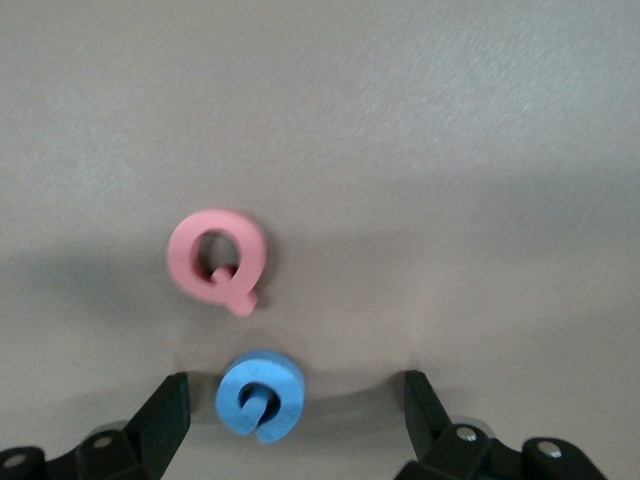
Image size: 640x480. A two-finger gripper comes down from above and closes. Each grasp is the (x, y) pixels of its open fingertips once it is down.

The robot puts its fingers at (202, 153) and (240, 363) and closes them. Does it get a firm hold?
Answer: No

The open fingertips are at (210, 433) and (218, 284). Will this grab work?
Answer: No

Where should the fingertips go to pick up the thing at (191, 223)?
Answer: [[213, 337], [233, 176]]

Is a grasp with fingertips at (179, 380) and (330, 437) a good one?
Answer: Yes

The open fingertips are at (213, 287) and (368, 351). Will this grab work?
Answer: No

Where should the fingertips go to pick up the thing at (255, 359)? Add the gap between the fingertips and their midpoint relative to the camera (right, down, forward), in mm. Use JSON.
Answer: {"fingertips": [[195, 370], [330, 411]], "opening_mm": 53, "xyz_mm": [-22, 56, 144]}

